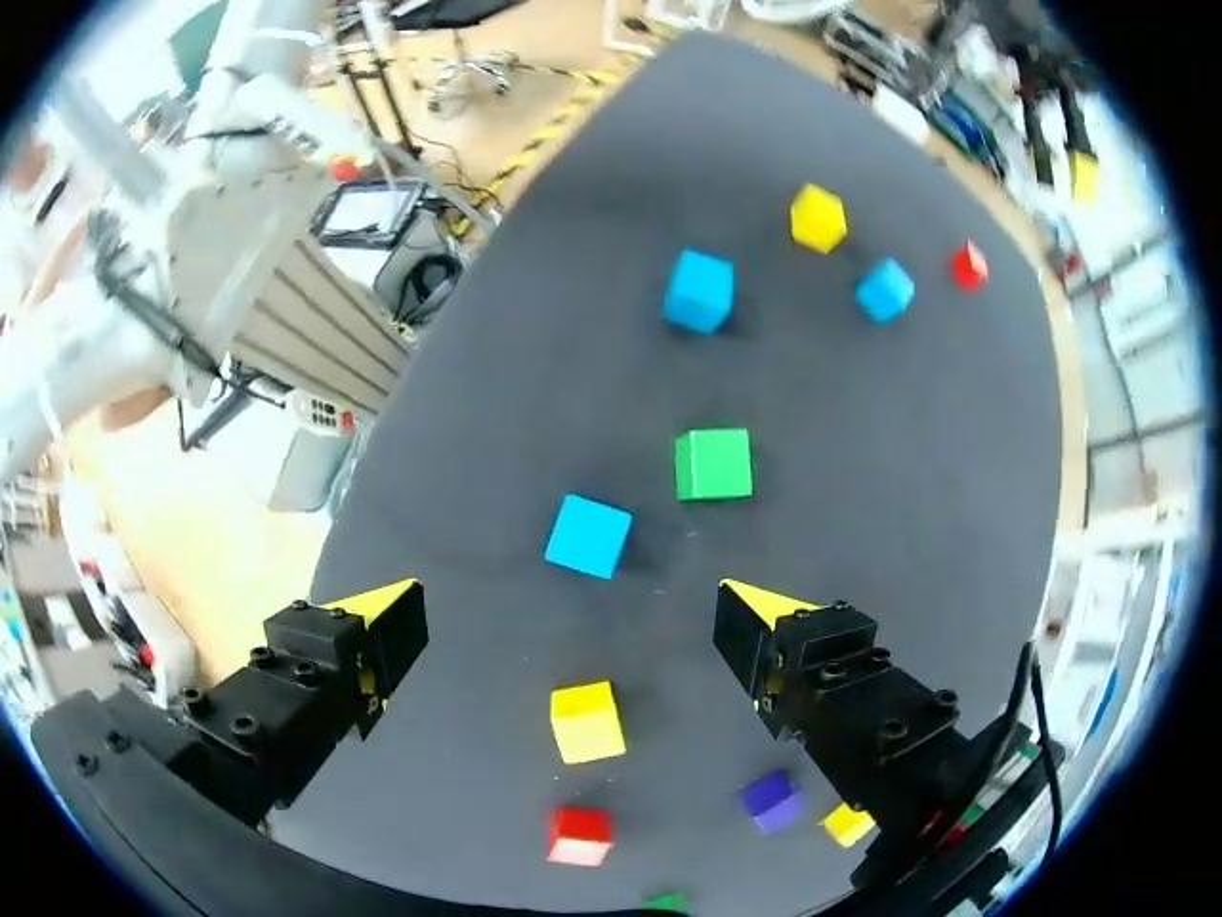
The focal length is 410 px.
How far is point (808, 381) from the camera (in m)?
0.210
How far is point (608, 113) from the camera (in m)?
0.241
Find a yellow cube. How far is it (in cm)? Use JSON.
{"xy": [587, 723], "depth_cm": 15.1}
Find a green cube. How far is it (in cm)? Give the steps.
Position in the image: (715, 463)
Edges: (711, 428), (716, 498)
Size in pixels = sqrt((716 - 711)^2 + (498 - 428)^2) = 70 px
True size: about 3.1 cm
Depth = focal length * true size / size in pixels = 410 * 3.1 / 70 = 18.2 cm
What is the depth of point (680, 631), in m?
0.188
